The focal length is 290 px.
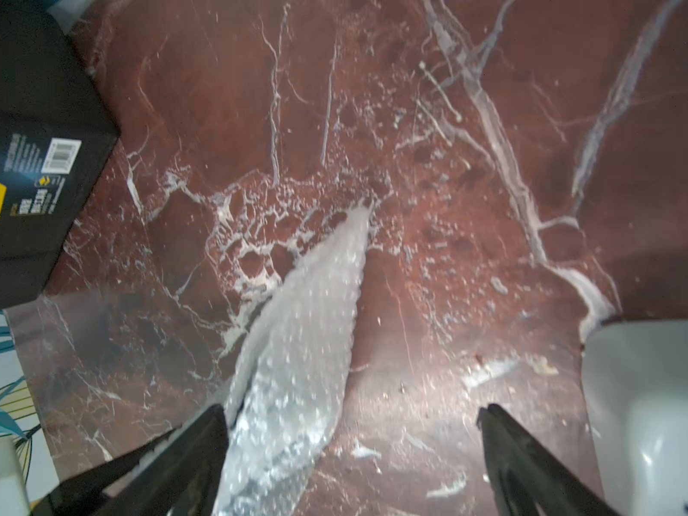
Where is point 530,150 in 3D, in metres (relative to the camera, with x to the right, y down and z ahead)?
(0.092, -0.049, 0.139)

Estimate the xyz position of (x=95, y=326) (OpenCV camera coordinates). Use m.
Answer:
(-0.311, 0.080, 0.375)

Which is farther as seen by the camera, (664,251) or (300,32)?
(300,32)

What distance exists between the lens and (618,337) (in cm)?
12.9

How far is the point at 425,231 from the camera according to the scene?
0.557 feet

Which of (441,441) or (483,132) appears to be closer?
(483,132)

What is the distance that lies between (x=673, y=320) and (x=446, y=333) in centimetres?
10.1

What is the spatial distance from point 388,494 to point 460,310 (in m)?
0.148

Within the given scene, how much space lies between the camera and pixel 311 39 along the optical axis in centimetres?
18.0

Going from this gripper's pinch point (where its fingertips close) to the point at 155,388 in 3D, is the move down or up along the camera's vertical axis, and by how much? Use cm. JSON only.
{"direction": "down", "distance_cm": 8.8}

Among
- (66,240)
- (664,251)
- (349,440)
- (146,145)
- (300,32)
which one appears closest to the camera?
(664,251)

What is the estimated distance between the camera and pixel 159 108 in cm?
25.2

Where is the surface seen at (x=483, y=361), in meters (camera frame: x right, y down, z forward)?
(0.082, 0.057, 0.168)

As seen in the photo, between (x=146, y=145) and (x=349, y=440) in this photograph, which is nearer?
(x=349, y=440)

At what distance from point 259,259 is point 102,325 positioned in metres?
0.278

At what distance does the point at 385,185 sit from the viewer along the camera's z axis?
17.6cm

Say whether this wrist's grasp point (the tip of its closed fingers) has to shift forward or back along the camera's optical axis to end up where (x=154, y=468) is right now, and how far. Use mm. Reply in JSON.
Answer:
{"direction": "back", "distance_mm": 25}

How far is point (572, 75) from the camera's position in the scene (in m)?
0.127

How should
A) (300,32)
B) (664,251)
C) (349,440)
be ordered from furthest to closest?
1. (349,440)
2. (300,32)
3. (664,251)

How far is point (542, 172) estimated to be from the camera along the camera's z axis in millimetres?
139

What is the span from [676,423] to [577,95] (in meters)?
0.126

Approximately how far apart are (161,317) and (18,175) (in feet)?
0.523

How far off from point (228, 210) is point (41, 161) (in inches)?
6.63

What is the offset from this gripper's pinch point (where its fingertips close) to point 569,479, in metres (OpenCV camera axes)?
(0.047, -0.003, -0.032)

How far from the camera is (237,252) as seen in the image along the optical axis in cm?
24.1

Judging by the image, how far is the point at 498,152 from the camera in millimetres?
146

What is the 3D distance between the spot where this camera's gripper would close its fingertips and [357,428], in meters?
0.142
